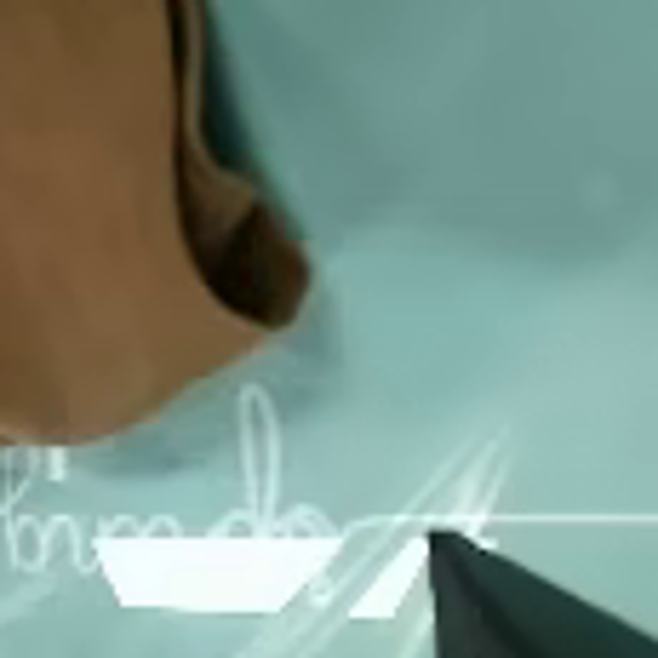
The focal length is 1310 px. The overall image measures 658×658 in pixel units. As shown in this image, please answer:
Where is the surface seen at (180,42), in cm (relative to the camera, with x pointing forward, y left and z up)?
(22.0, 2.5, 4.8)

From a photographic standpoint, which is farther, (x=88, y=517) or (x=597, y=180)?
(x=88, y=517)

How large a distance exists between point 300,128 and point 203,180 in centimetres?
2.0

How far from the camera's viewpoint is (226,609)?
295 mm

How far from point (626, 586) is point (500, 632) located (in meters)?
0.07

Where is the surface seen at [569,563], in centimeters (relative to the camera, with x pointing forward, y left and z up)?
(23.8, -4.2, -4.1)

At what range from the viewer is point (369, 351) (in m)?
0.24

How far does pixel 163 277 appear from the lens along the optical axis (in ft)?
0.79

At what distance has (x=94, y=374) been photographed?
0.26m

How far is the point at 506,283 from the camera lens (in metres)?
0.22

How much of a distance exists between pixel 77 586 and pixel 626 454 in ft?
0.51

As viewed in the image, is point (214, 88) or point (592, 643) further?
point (214, 88)

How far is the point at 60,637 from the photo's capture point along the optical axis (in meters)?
0.34

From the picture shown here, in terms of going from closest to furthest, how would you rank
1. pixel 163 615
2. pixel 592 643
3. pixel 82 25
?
1. pixel 592 643
2. pixel 82 25
3. pixel 163 615

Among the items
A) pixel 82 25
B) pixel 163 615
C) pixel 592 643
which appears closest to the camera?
pixel 592 643

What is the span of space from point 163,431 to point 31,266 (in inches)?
1.88

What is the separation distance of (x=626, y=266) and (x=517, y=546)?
6.2 centimetres

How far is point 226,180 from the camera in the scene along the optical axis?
0.23 m

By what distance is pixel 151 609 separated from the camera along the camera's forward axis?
31.0 cm

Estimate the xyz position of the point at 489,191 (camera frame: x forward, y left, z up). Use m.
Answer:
(0.209, -0.025, 0.021)

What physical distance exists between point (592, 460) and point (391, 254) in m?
0.05

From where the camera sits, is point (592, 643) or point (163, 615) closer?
point (592, 643)

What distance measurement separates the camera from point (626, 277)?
0.20 metres
